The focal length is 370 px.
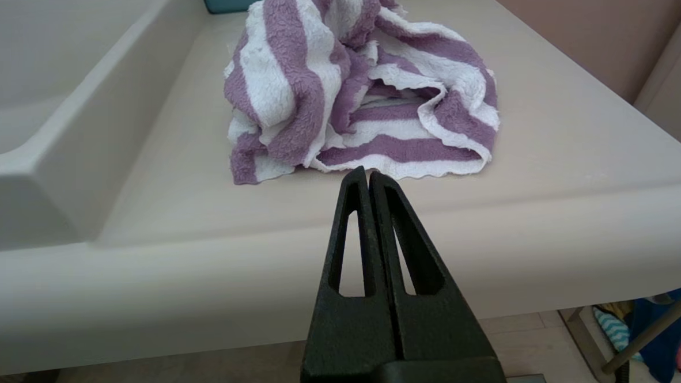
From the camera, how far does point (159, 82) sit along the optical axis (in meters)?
0.329

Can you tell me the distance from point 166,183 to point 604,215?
27.5cm

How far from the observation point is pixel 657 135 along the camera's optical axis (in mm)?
254

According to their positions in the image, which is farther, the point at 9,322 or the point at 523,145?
the point at 523,145

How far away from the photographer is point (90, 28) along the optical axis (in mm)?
429

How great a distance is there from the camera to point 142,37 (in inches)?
11.92

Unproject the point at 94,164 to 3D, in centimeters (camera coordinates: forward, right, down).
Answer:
(23.0, -15.3, -1.7)

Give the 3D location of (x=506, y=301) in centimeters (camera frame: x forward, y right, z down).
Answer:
(22.3, 10.1, 6.7)

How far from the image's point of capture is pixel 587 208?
0.212 metres

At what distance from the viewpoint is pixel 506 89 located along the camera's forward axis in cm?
31.1

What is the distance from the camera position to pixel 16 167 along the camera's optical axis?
185mm

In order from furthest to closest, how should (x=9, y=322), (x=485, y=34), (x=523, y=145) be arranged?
1. (x=485, y=34)
2. (x=523, y=145)
3. (x=9, y=322)

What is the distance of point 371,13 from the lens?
0.845 ft

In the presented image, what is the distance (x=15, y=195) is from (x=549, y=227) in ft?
0.946

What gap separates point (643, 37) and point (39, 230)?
841mm

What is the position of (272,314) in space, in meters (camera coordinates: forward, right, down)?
(0.210, -0.039, 0.070)

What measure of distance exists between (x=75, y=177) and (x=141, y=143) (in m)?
0.078

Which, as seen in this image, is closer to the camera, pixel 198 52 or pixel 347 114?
pixel 347 114

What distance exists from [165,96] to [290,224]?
207 mm

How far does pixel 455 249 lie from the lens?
20.3 cm

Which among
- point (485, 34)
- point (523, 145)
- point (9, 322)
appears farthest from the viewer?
point (485, 34)

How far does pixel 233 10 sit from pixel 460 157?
392 millimetres

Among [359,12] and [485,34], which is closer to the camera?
[359,12]
